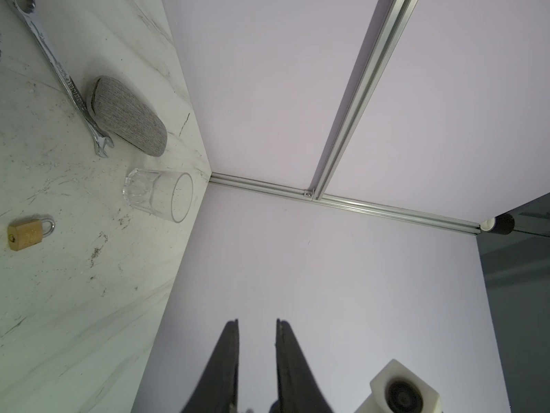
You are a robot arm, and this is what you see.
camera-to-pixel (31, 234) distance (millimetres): 224
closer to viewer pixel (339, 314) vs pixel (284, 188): pixel (339, 314)
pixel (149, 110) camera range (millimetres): 344
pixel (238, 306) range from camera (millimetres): 702
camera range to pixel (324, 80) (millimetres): 482
